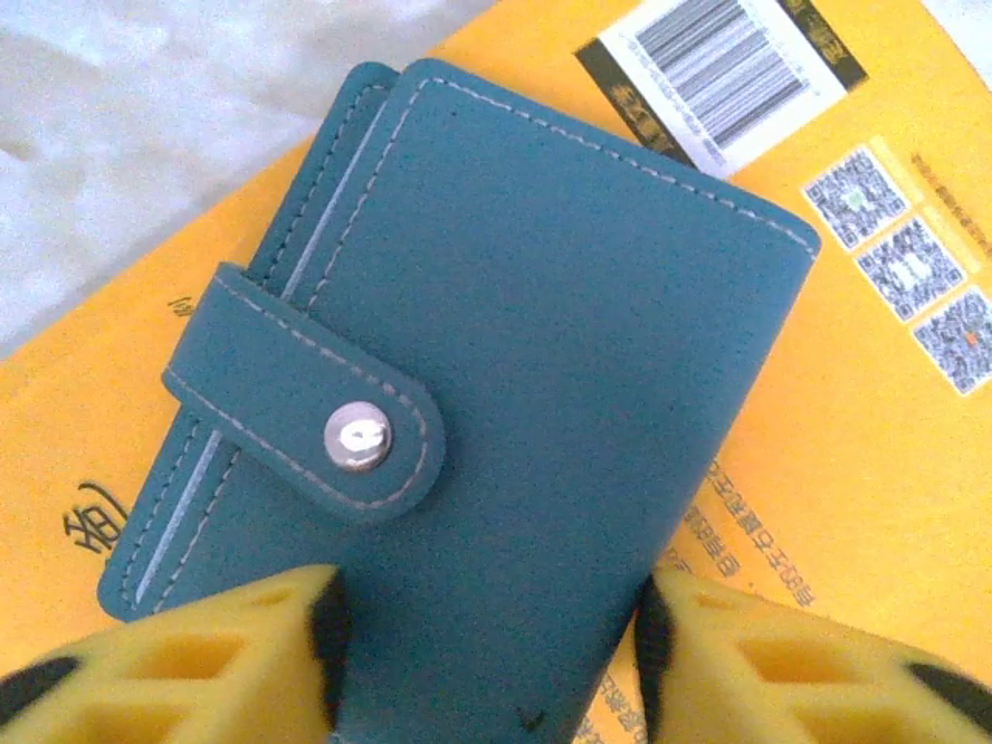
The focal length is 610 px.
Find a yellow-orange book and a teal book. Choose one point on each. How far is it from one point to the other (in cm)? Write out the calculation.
Yellow-orange book: pixel (870, 513), depth ≈ 10.6 cm
Teal book: pixel (513, 341), depth ≈ 8.9 cm
Offset in the image plane ≈ 7.0 cm
Depth offset = 10.6 - 8.9 = 1.7 cm
Straight-line distance = sqrt(offset in the image plane^2 + depth offset^2) = sqrt(7.0^2 + 1.7^2) = 7.2 cm
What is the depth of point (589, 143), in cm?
8.9
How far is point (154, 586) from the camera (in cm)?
9.4
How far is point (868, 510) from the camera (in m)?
0.107
